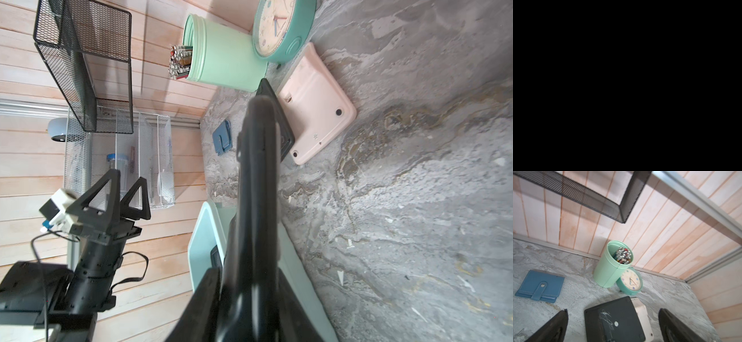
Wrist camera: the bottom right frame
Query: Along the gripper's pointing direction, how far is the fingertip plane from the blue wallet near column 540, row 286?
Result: 15.9 cm
